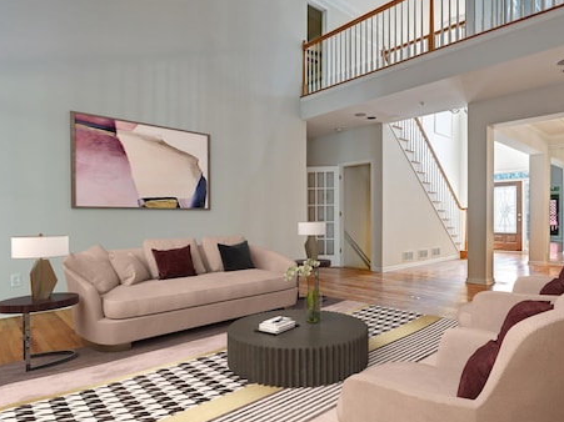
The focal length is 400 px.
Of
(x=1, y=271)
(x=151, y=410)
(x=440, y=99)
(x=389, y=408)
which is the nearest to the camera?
(x=389, y=408)

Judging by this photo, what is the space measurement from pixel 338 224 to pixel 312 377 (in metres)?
5.91

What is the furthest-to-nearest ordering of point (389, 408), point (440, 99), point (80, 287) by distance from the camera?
1. point (440, 99)
2. point (80, 287)
3. point (389, 408)

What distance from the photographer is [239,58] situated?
6.40 meters

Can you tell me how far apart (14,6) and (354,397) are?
524 cm

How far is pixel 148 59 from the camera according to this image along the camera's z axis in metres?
5.40

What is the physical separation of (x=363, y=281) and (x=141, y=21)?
16.2 feet

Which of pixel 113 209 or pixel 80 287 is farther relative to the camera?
pixel 113 209

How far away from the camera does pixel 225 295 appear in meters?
3.91

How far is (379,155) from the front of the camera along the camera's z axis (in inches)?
299

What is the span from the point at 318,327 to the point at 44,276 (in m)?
2.12

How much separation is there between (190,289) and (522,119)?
5036mm

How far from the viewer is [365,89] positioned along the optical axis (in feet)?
19.7

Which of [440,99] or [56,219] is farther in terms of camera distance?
[440,99]

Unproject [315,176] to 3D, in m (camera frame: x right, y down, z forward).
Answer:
(0.75, -0.74, 8.60)

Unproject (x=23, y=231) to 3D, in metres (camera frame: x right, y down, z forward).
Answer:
(-2.77, 0.23, 4.47)

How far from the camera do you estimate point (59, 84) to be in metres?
4.72

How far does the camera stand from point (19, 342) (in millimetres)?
3611

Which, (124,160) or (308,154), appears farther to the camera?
(308,154)

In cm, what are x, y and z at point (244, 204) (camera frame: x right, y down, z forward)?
(-58, -11, 641)

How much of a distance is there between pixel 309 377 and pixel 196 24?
17.3 feet

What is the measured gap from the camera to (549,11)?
3.96 meters

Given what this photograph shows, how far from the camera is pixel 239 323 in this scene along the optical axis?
3.01 m
